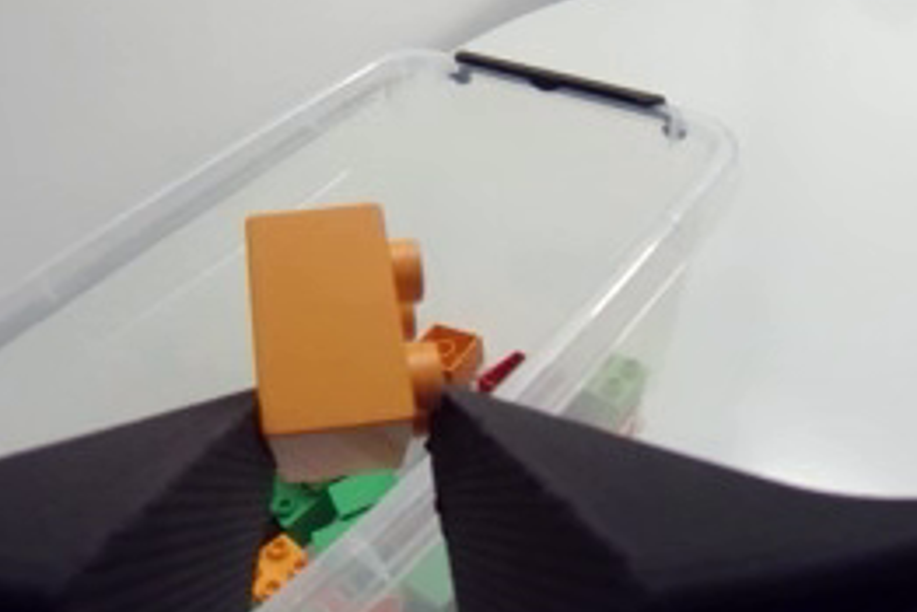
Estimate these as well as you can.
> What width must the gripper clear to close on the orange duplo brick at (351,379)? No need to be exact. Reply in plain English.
My estimate is 2 centimeters.
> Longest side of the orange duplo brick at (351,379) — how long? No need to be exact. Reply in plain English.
Roughly 3 centimeters.
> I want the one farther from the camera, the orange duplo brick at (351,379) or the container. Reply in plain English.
The container is the farther one.
